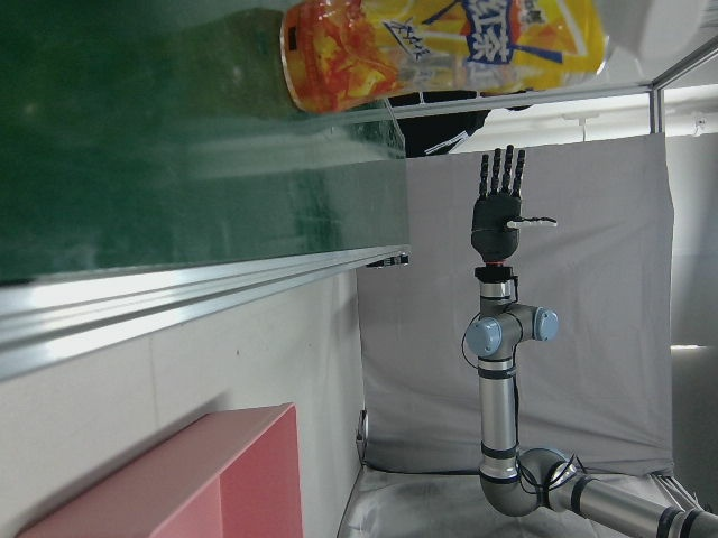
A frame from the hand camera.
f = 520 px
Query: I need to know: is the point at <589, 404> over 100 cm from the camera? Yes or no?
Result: Yes
